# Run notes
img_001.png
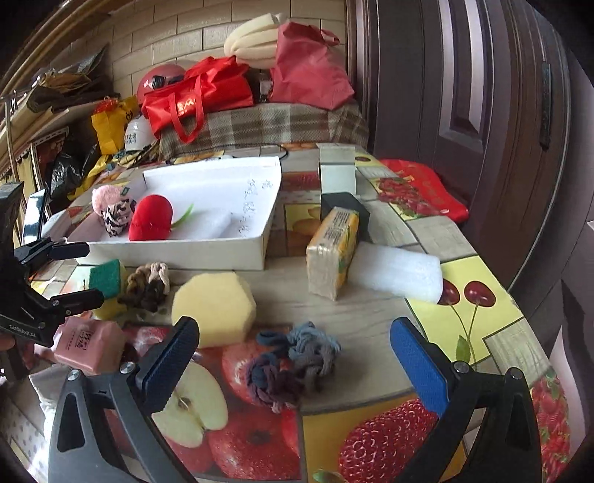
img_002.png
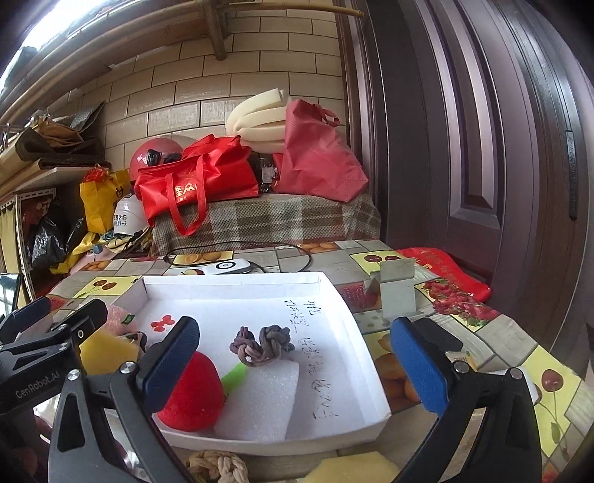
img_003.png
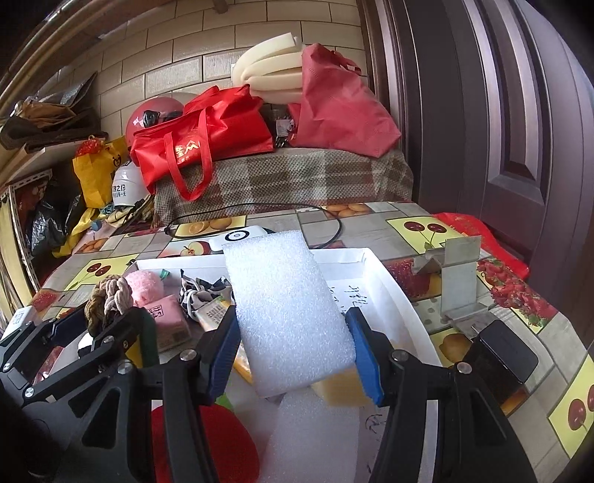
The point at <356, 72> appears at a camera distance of 638 mm.
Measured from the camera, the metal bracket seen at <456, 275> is 196 mm away.
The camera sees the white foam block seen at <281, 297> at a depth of 113 mm.
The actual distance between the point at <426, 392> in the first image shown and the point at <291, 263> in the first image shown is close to 181 mm.
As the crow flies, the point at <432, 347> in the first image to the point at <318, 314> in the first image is 112 mm.
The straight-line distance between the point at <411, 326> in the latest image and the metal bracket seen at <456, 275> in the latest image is 97 mm.
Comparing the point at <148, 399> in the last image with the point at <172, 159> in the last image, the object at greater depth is the point at <172, 159> in the last image.
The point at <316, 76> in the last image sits 443 mm from the camera.
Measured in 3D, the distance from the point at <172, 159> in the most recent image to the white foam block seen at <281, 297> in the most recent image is 541 mm.
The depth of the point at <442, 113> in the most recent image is 469 mm.
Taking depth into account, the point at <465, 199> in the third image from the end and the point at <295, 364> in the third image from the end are 623 mm apart.
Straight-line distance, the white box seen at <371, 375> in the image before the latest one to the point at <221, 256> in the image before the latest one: 458 mm.
